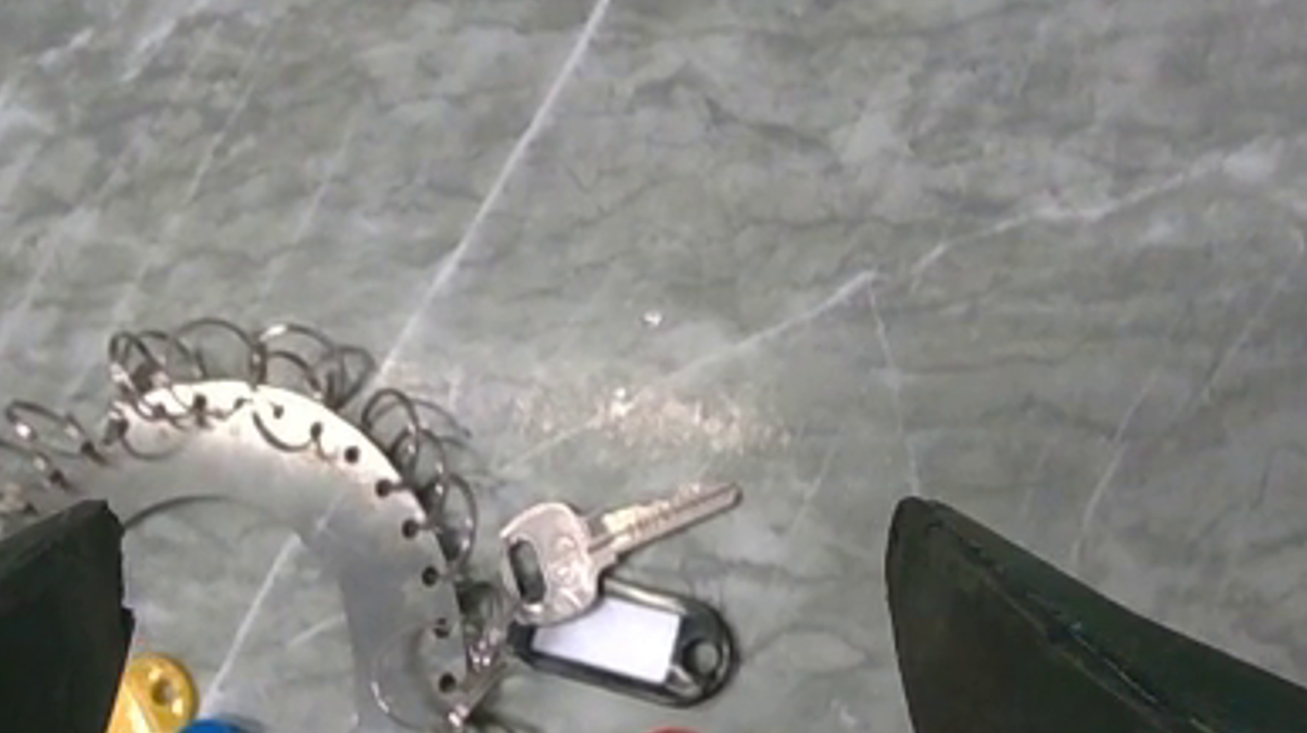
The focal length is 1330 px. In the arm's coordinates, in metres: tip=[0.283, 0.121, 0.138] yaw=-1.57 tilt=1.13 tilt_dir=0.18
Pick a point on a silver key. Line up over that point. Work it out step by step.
Silver key: at (558, 552)
Where the gripper would land: (764, 589)
Error right in the picture ~ -0.043 m
Error up in the picture ~ 0.009 m
Picture right, in the arm's axes = (cos(yaw), sin(yaw)) = (cos(-1.57), sin(-1.57)) = (0.001, -1.000)
Picture up, in the arm's axes = (-sin(yaw), cos(yaw)) = (1.000, 0.001)
Move = error right * picture right + error up * picture up = -0.043 * (0.001, -1.000) + 0.009 * (1.000, 0.001) = (0.009, 0.043) m
Goal = tip + move = (0.283, 0.121) + (0.009, 0.043) = (0.292, 0.164) m
Distance to move = sqrt(0.009**2 + 0.043**2) = 0.044 m
Lined up already (within 0.02 m)? 0.044 >= 0.02, so no
